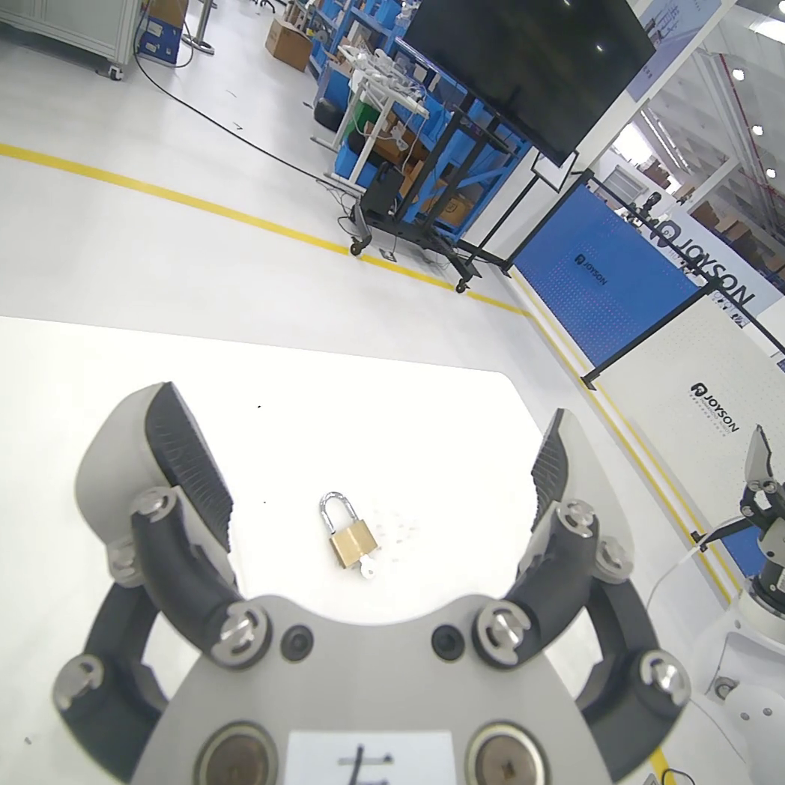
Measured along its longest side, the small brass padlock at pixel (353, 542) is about 4 inches.
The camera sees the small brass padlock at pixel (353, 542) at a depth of 15 inches.
